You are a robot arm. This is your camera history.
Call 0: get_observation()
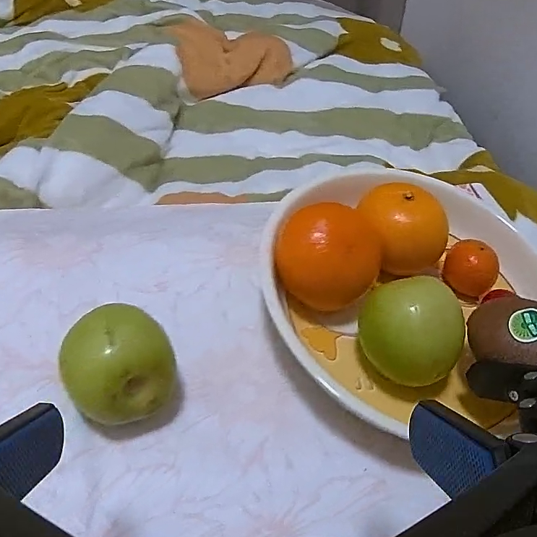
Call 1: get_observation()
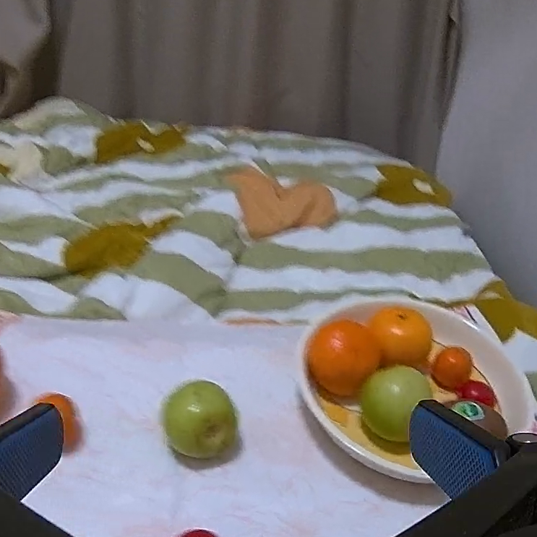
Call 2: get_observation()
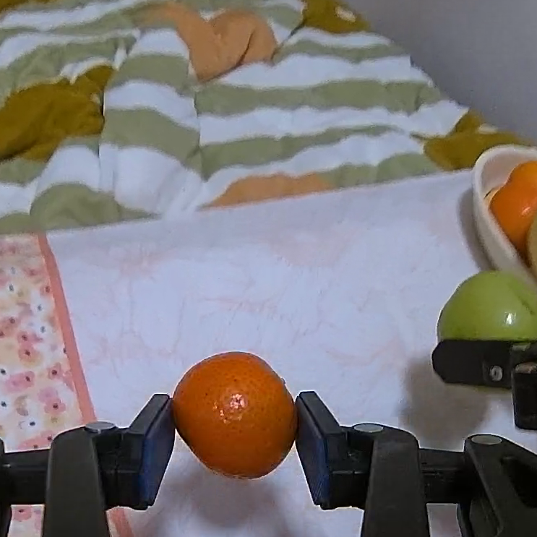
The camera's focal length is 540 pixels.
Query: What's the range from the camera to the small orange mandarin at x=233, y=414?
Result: Measured from the camera, the small orange mandarin at x=233, y=414 is 13.4 cm away.
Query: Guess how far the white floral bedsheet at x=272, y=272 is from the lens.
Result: The estimated depth of the white floral bedsheet at x=272, y=272 from the camera is 30.0 cm.
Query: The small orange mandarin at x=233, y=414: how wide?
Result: The breadth of the small orange mandarin at x=233, y=414 is about 3.1 cm.
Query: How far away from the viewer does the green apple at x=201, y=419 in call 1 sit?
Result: The range from the camera to the green apple at x=201, y=419 in call 1 is 34.4 cm.
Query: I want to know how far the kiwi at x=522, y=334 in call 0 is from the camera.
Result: From the lens, the kiwi at x=522, y=334 in call 0 is about 23.3 cm away.
